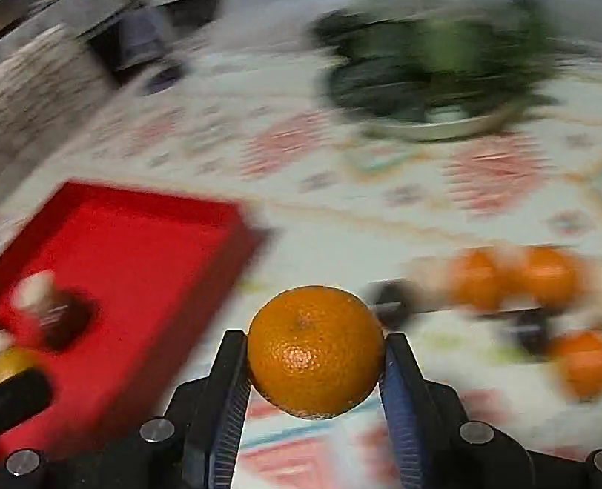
[INFO] the surface at (x=350, y=204) observed depth (meters): 0.316
[INFO] the surface at (x=30, y=7) range from camera (meters): 1.219
[INFO] less depth (the surface at (x=409, y=75) vs the surface at (x=193, y=397)): surface at (x=193, y=397)
[INFO] closer one (the surface at (x=132, y=1), the surface at (x=156, y=173)): surface at (x=156, y=173)
[INFO] measured depth of the surface at (x=587, y=92) (meters): 0.327
[INFO] spatial distance the surface at (x=156, y=173) to the surface at (x=30, y=7) (meters): 1.353
